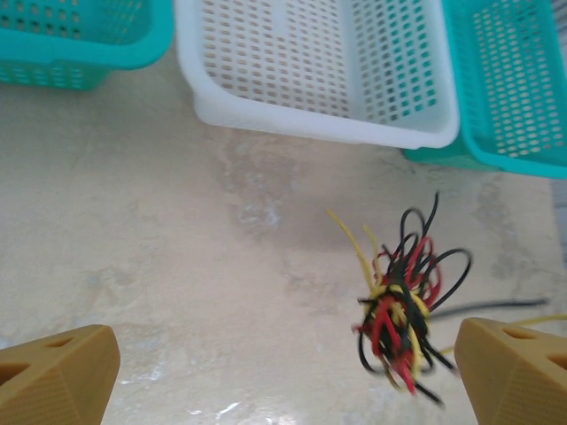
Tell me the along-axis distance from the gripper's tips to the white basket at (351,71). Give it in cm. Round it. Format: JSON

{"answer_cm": 37}

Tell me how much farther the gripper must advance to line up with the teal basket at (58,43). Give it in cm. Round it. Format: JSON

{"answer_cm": 12}

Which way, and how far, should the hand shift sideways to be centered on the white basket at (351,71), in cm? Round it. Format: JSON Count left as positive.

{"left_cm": -8}

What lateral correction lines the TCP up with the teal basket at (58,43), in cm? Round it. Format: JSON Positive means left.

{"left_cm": 11}

